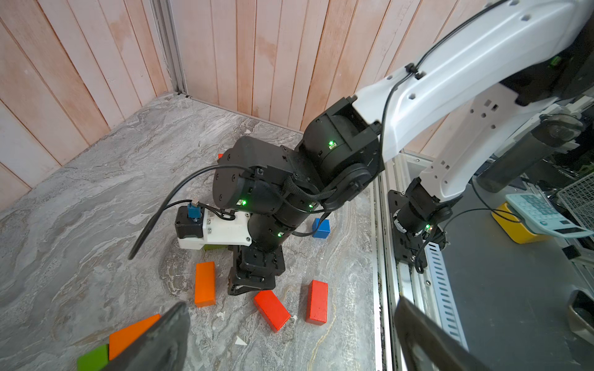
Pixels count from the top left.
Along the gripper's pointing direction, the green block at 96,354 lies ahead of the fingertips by 3 in.
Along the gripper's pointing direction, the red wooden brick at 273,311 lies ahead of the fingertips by 6 in.
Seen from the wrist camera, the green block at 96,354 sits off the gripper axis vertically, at 8 in down.
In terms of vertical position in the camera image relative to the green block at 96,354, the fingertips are further up.
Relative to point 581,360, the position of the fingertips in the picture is higher.
